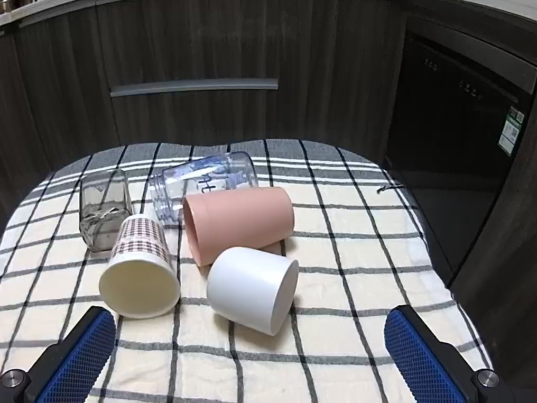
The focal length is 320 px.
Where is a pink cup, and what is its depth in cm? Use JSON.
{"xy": [251, 218], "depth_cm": 31.9}
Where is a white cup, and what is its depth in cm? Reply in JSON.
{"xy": [251, 285], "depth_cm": 24.7}
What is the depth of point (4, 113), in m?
0.891
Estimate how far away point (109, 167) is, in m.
0.500
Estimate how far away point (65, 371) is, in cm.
7.2
